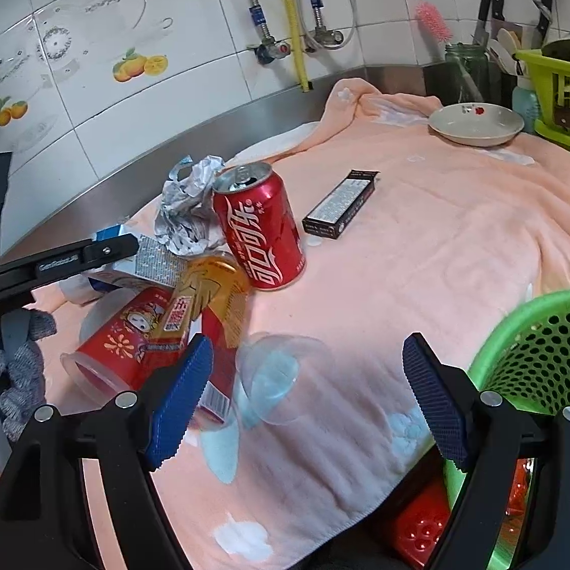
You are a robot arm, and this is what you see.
**Question:** Relative to the green basket at pixel 532,347, how far left/right, up/down and forward/back is the red can at pixel 251,203, using the camera's directions?
**Answer:** left by 288 mm, then up by 139 mm, then back by 19 mm

**Question:** Which direction, right or left, gets the green basket at pixel 532,347 over to the black box at pixel 341,206?
**Answer:** left

**Question:** In the image, is the green basket at pixel 532,347 up or down from the plate at pixel 470,124?
**Answer:** down

**Question:** Answer right or left: where is the plate at pixel 470,124 relative to the red can at pixel 251,203 in the photo?
**Answer:** right

**Question:** With the gripper camera view in mind, would the red can at pixel 251,203 be narrower than 50 mm? Write 1 for yes and 0 for no.
**Answer:** 0

**Question:** versus the green basket at pixel 532,347, is the plate at pixel 470,124 farther or closer in camera depth?
**Answer:** farther

